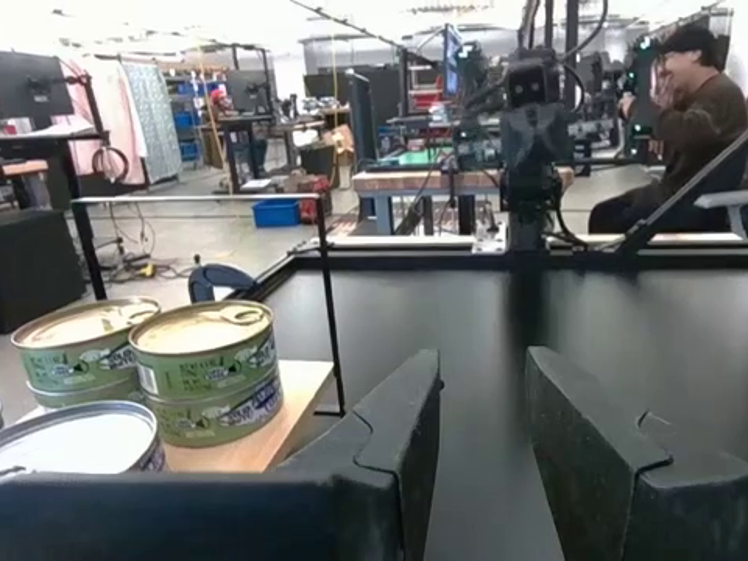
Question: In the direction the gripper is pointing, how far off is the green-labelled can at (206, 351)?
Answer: 6.6 in

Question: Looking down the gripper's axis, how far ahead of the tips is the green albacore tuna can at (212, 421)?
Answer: 6.5 in

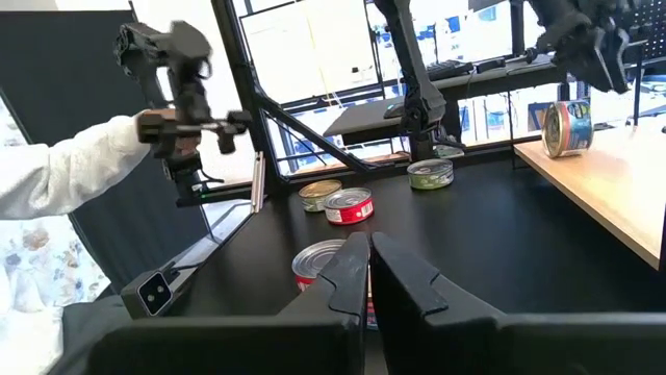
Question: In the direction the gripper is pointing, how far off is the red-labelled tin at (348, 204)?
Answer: 16.5 in

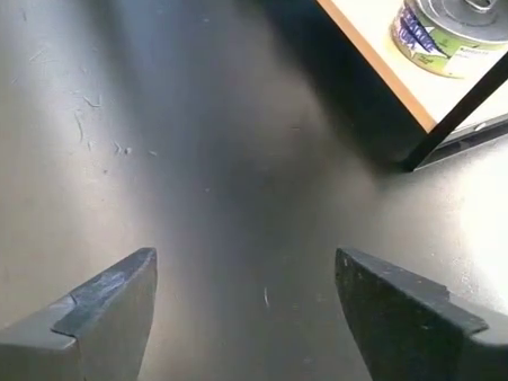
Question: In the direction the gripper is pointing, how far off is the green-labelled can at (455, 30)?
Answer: 6.5 in

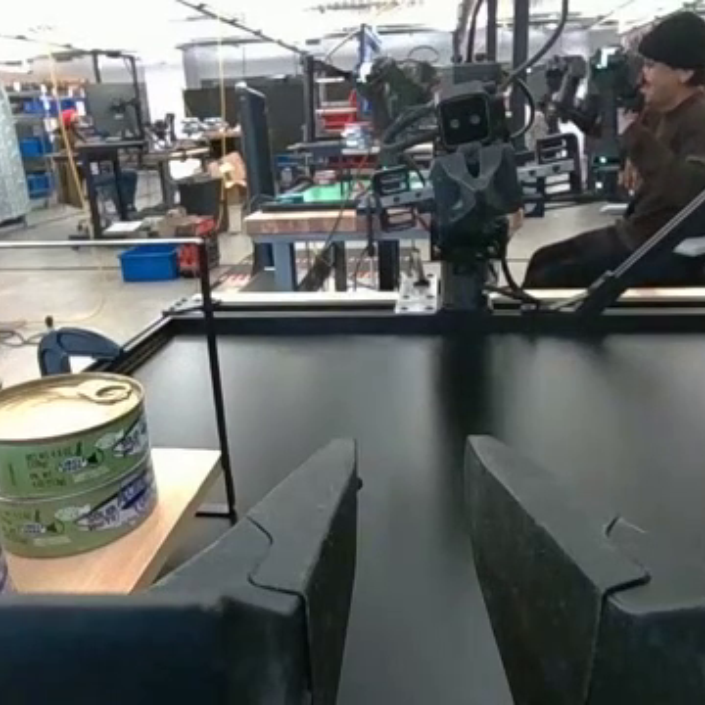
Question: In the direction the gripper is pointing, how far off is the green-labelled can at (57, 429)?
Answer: 7.0 in

